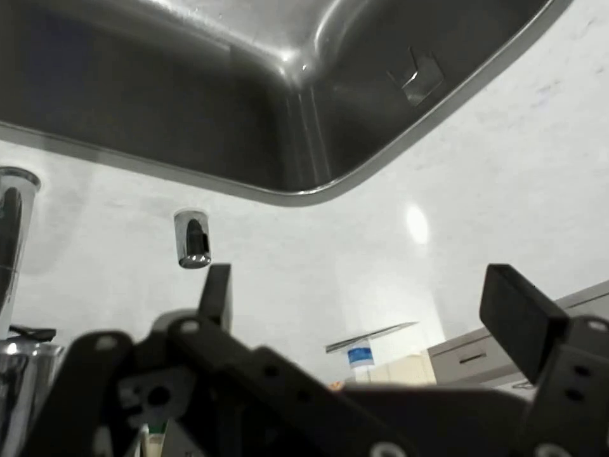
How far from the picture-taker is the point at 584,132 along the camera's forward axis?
569 millimetres

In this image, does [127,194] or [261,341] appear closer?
[127,194]

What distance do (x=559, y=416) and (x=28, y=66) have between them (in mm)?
529

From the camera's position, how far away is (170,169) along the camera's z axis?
0.518 m

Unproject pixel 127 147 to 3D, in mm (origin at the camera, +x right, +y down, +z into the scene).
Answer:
(-190, -87, 486)

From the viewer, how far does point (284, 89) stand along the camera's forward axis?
0.675m

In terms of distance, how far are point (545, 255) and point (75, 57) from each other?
84.9 cm

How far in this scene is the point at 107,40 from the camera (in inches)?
20.87

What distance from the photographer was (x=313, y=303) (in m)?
0.985

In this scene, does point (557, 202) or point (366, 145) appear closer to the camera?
point (366, 145)

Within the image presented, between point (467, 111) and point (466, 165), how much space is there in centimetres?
10.9

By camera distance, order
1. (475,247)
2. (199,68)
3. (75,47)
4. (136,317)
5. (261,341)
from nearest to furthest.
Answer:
(75,47) → (199,68) → (475,247) → (136,317) → (261,341)

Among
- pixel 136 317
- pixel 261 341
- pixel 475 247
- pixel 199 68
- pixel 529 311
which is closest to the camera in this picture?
pixel 529 311

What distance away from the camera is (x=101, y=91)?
1.620 ft

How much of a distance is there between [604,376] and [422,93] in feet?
1.522

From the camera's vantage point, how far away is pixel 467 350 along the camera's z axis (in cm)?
240.9

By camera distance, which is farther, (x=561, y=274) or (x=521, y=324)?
(x=561, y=274)

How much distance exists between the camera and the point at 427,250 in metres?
0.814

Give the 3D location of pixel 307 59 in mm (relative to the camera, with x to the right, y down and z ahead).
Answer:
(4, -246, 680)

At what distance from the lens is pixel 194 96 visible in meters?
0.575

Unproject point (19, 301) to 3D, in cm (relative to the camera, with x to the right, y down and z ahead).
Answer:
(-49.0, 12.6, 76.5)

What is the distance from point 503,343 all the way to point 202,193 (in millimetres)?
460

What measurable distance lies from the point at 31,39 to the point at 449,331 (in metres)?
1.212
